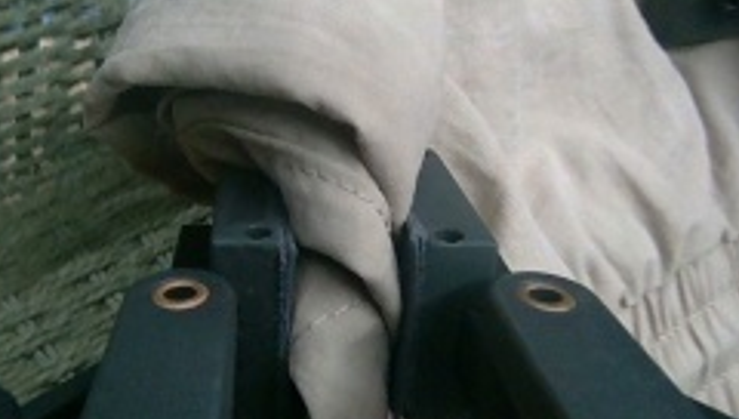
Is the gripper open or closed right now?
It is partly closed, with fabric between its two jaws.
How far off is the cloth at 411,78 from whoever took this picture? Roughly is fine. Tell me briefly.
It's about 0.09 meters away.
If you measured straight from the cloth at 411,78 to the surface at 1,161 with a ruler, what would you get? Roughly is fine. Tell me briefly.
Roughly 0.18 meters in a straight line.
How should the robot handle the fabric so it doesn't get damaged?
Keep a gentle but steady grip and lift it slowly so the stitching isn't pulled or snagged.
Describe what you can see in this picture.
Two dark gripper jaws reach in from the bottom of the view with a fold of pale beige fabric between them. The fabric has visible stitching and a gathered section on the right. A greenish woven surface shows on the left.
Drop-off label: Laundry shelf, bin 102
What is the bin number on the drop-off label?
Bin 102
camera to the surface at 20,288 longer than camera to the surface at 355,362? Return a boolean.
true
